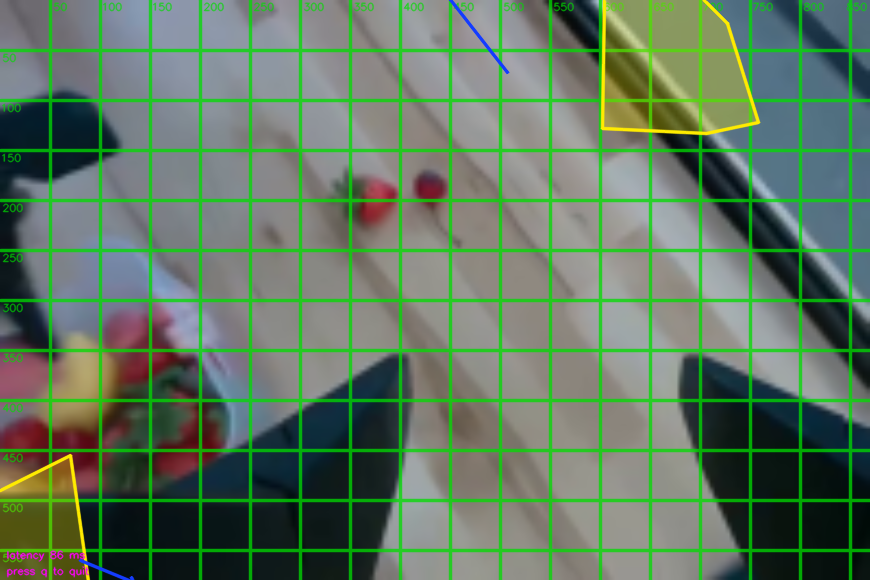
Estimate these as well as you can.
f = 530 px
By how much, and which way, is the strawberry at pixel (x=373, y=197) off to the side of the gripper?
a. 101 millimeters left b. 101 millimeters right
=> a
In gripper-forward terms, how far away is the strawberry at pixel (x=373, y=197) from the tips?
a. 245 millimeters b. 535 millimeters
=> a
